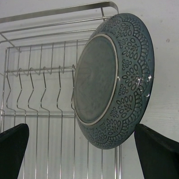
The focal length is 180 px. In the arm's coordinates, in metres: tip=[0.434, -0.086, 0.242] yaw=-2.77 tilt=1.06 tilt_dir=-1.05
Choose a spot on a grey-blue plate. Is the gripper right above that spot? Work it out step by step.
Grey-blue plate: pixel (113, 80)
Spot straight below the gripper: (102, 130)
Error right in the image ~ 0.021 m
Error up in the image ~ 0.062 m
Image right, in the arm's axes = (cos(yaw), sin(yaw)) = (cos(-2.77), sin(-2.77)) = (-0.932, -0.363)
Image up, in the arm's axes = (-sin(yaw), cos(yaw)) = (0.363, -0.932)
Move = error right * image right + error up * image up = 0.021 * (-0.932, -0.363) + 0.062 * (0.363, -0.932) = (0.003, -0.065) m
New position = tip + move = (0.434, -0.086) + (0.003, -0.065) = (0.437, -0.151) m
Distance to move = sqrt(0.003**2 + (-0.065)**2) = 0.065 m
Lined up (within 0.02 m)? 0.065 >= 0.02, so no
